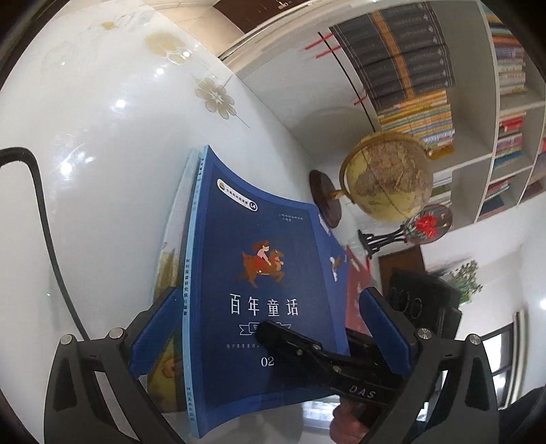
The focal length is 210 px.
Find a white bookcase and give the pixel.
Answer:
[485,113]

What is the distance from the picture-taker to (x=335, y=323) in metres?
0.186

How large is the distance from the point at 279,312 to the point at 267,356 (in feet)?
0.130

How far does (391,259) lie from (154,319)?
1096mm

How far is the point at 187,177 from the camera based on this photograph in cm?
17.3

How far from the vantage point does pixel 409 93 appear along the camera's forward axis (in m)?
0.303

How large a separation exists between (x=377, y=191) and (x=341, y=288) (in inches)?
7.47

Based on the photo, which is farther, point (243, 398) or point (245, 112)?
point (245, 112)

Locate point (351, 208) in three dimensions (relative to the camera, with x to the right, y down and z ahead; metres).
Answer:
(0.270, -0.063, 0.658)

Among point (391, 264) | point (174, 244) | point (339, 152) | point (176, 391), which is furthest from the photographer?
point (391, 264)

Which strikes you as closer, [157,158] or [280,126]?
[157,158]

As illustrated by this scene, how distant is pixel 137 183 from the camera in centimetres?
13.2

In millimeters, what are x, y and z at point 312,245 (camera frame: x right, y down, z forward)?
(47, 19, 231)

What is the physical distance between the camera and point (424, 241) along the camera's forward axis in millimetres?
642

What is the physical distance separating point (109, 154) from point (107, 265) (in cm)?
8.1

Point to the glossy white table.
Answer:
[102,137]

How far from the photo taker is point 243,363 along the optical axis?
0.122 meters

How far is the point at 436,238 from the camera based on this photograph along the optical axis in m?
0.612

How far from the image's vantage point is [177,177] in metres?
0.164
